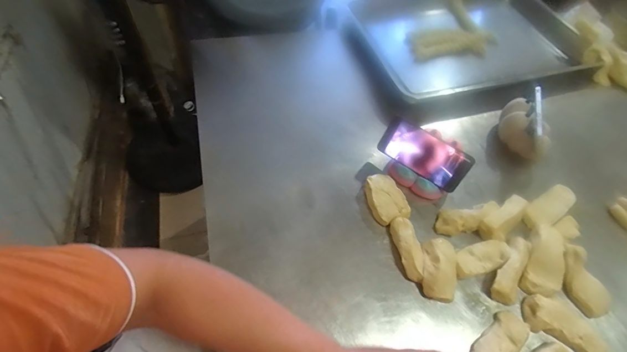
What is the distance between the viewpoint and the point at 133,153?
1424 millimetres

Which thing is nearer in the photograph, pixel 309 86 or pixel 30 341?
pixel 30 341

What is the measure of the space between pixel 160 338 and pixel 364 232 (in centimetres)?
39.5

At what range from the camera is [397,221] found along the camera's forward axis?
544 mm

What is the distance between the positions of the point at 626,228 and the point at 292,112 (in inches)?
28.27

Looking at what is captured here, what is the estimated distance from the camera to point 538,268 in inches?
20.68

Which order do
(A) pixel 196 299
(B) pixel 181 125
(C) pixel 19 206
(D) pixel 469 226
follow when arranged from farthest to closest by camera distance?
(B) pixel 181 125 → (C) pixel 19 206 → (D) pixel 469 226 → (A) pixel 196 299

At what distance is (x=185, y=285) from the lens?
366mm

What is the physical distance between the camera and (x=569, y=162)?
68.9 centimetres

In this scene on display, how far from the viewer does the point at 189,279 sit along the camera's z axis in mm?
371

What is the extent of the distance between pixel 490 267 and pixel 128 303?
1.710ft

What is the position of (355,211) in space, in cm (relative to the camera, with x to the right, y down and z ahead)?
(7.8, 6.6, 58.7)

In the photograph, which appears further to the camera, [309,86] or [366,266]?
[309,86]

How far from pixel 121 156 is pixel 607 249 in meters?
1.681

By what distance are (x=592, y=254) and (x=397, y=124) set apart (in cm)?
43.8

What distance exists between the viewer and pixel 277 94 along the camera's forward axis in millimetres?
757

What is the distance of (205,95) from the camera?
74.6cm

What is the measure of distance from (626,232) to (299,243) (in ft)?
2.072

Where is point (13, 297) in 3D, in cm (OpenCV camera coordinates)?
(-21.5, 8.7, 22.5)

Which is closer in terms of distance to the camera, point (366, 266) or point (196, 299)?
point (196, 299)

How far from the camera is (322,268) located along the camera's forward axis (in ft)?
1.717

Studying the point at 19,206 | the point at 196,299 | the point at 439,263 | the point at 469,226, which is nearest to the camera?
the point at 196,299

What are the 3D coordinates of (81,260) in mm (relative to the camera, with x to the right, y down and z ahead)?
(-216, 79, 294)
